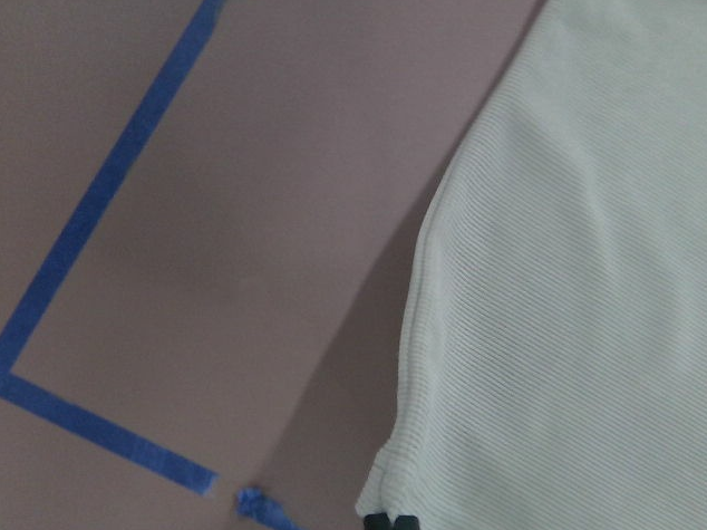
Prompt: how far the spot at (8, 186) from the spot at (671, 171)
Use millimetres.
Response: about 272 millimetres

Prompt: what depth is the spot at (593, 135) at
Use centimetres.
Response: about 22.3 centimetres

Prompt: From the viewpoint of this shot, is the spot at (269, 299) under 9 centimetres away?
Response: no

